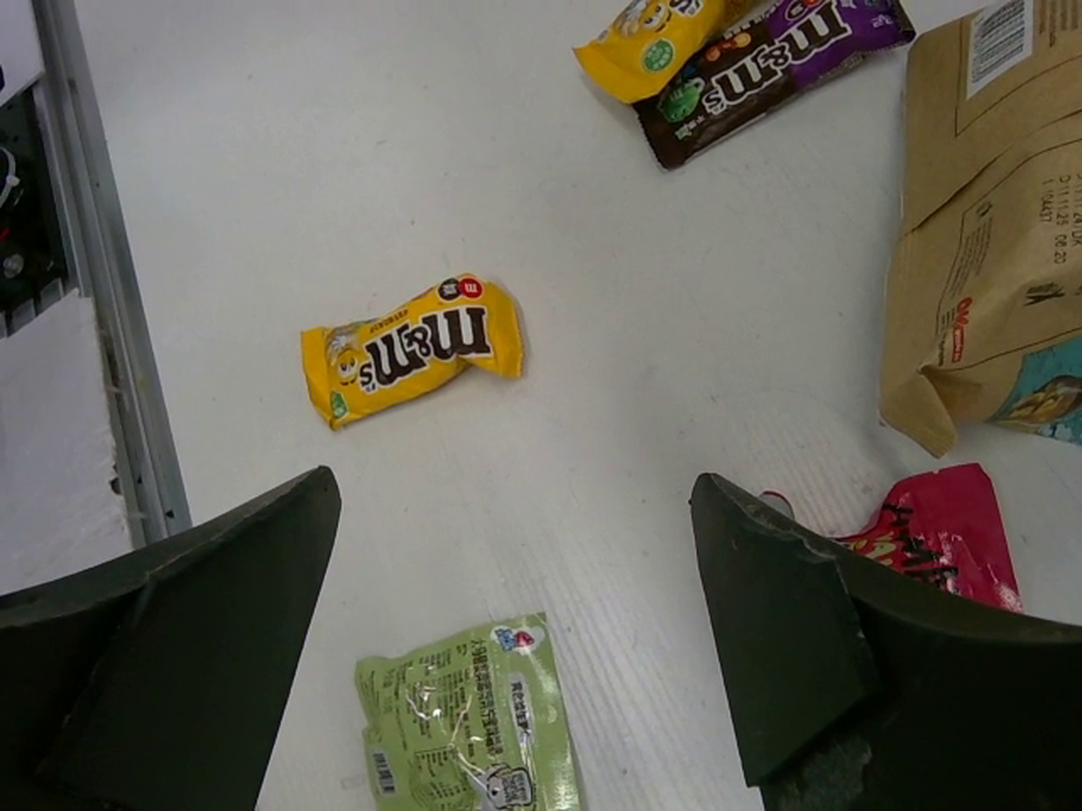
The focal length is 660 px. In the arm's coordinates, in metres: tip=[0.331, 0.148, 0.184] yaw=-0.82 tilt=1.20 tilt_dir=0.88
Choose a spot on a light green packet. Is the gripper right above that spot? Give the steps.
Light green packet: pixel (467, 718)
Going straight down, the gripper lands at: (639, 552)
Error right in the picture ≈ -0.080 m
Error up in the picture ≈ -0.074 m
Picture right, in the arm's axes = (cos(yaw), sin(yaw)) = (cos(-0.82), sin(-0.82)) = (0.682, -0.731)
Picture up, in the arm's axes = (-sin(yaw), cos(yaw)) = (0.731, 0.682)
Move = error right × picture right + error up × picture up = -0.080 × (0.682, -0.731) + (-0.074) × (0.731, 0.682) = (-0.109, 0.008) m
New position = tip + move = (0.331, 0.148) + (-0.109, 0.008) = (0.222, 0.156) m
Distance to move = √((-0.109)² + 0.008²) = 0.109 m
Lined up (within 0.02 m)? 0.109 ≥ 0.02, so no
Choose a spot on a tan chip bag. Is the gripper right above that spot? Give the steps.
Tan chip bag: pixel (986, 274)
Going straight down, the gripper lands at: (639, 552)
Error right in the picture ≈ 0.123 m
Error up in the picture ≈ 0.071 m
Picture right, in the arm's axes = (cos(yaw), sin(yaw)) = (cos(-0.82), sin(-0.82)) = (0.682, -0.731)
Picture up, in the arm's axes = (-sin(yaw), cos(yaw)) = (0.731, 0.682)
Move = error right × picture right + error up × picture up = 0.123 × (0.682, -0.731) + 0.071 × (0.731, 0.682) = (0.136, -0.041) m
New position = tip + move = (0.331, 0.148) + (0.136, -0.041) = (0.467, 0.107) m
Distance to move = √(0.136² + (-0.041)²) = 0.142 m
Lined up (within 0.02 m)? 0.142 ≥ 0.02, so no
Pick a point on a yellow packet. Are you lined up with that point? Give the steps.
Yellow packet: pixel (366, 367)
Going straight down, the gripper lands at: (639, 552)
Error right in the picture ≈ -0.139 m
Error up in the picture ≈ 0.097 m
Picture right, in the arm's axes = (cos(yaw), sin(yaw)) = (cos(-0.82), sin(-0.82)) = (0.682, -0.731)
Picture up, in the arm's axes = (-sin(yaw), cos(yaw)) = (0.731, 0.682)
Move = error right × picture right + error up × picture up = -0.139 × (0.682, -0.731) + 0.097 × (0.731, 0.682) = (-0.024, 0.168) m
New position = tip + move = (0.331, 0.148) + (-0.024, 0.168) = (0.307, 0.316) m
Distance to move = √((-0.024)² + 0.168²) = 0.170 m
Lined up (within 0.02 m)? 0.170 ≥ 0.02, so no
